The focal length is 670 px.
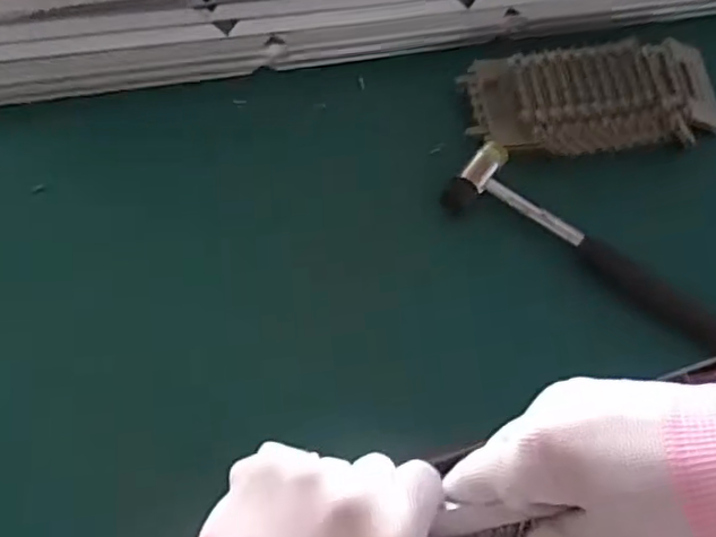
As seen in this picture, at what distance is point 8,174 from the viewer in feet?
1.850

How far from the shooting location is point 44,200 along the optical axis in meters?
0.577

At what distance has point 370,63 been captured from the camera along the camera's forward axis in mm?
566

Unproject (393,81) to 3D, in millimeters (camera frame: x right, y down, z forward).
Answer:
(29, -156, 557)

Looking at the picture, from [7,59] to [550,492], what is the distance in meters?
0.494

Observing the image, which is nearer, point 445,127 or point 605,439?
point 605,439

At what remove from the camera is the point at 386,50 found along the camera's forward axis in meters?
0.567

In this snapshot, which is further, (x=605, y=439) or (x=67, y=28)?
(x=67, y=28)

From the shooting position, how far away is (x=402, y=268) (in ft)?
1.628

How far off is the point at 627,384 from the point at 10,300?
0.500m

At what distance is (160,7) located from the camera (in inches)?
20.86

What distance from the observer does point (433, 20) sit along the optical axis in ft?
1.862

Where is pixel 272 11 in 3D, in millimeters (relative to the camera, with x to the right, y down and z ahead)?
(-71, -212, 547)

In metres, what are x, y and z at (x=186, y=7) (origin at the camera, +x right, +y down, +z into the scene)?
(-0.139, -0.211, 0.533)

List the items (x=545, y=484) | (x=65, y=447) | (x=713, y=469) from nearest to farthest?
1. (x=713, y=469)
2. (x=545, y=484)
3. (x=65, y=447)

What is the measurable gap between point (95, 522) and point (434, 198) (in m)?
0.390

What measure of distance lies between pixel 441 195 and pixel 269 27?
20.2 centimetres

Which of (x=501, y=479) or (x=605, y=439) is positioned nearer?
(x=605, y=439)

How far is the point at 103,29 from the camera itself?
0.527 meters

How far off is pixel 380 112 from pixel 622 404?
355mm

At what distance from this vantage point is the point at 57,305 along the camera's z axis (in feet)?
1.909

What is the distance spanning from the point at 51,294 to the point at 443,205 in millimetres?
347

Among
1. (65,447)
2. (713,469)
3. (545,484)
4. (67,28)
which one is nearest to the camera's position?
(713,469)
